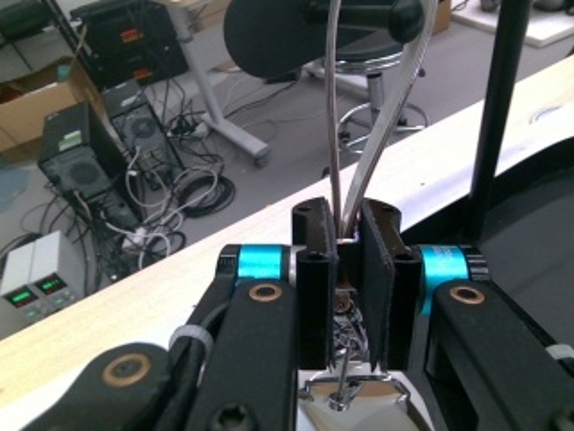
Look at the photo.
Q1. Tell me: the spot at pixel (115, 324) or the spot at pixel (454, 40), which is nearer the camera? Answer in a sentence.
A1. The spot at pixel (115, 324) is nearer the lens.

Q2. For the spot at pixel (533, 36) and the spot at pixel (2, 295), which is farther from the camera? Tell me briefly.
A2. Probably the spot at pixel (533, 36).

Q3. What's the camera depth reading for the spot at pixel (101, 43)? A rough figure will do. Answer in a sentence.
A3. It's 2.3 metres away.

Q4. How far does the spot at pixel (9, 327) lie from the point of view of this shot? A rough figure will do. Tell me briefly.
A4. Depth: 1.3 metres.

